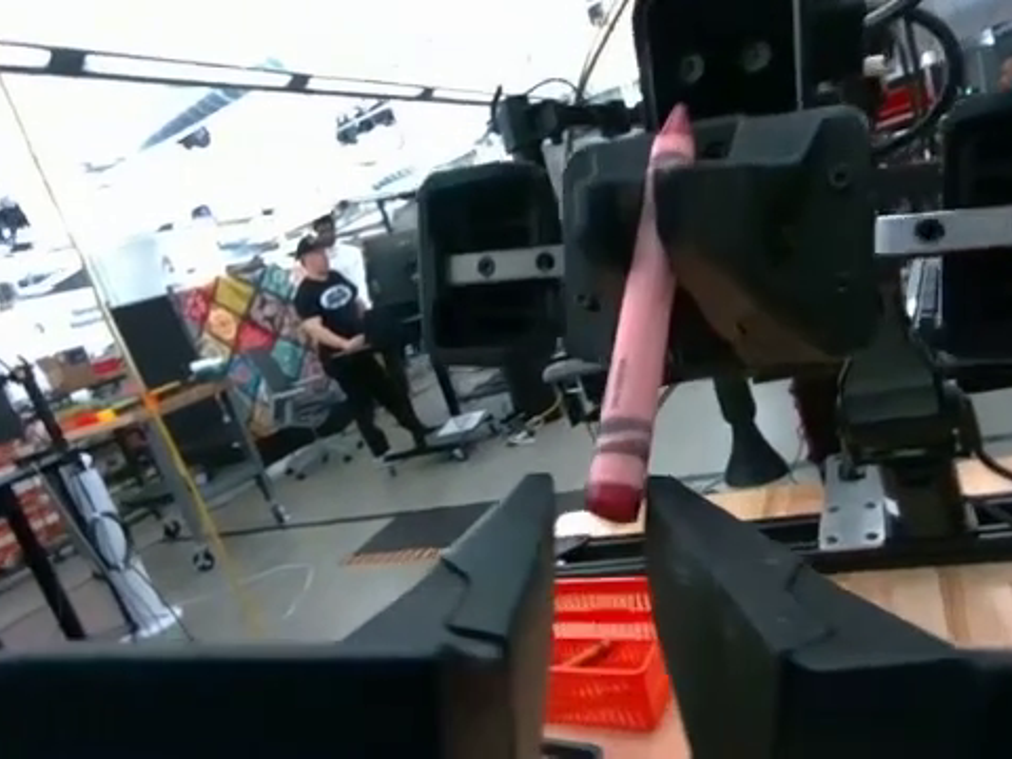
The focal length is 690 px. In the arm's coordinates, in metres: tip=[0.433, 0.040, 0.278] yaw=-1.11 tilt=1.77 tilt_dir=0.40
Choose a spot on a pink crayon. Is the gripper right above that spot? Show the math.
Pink crayon: pixel (614, 488)
Spot straight below the gripper: (602, 504)
Gap right in the picture ≈ 0.003 m
Gap up in the picture ≈ -0.001 m
Picture right, in the arm's axes = (cos(yaw), sin(yaw)) = (cos(-1.11), sin(-1.11)) = (0.445, -0.896)
Picture up, in the arm's axes = (-sin(yaw), cos(yaw)) = (0.896, 0.445)
Move = gap right × picture right + gap up × picture up = 0.003 × (0.445, -0.896) + (-0.001) × (0.896, 0.445) = (0.000, -0.003) m
Goal = tip + move = (0.433, 0.040) + (0.000, -0.003) = (0.433, 0.037) m
Distance to move = √(0.000² + (-0.003)²) = 0.003 m
Lined up (within 0.02 m)? 0.003 < 0.02, so yes
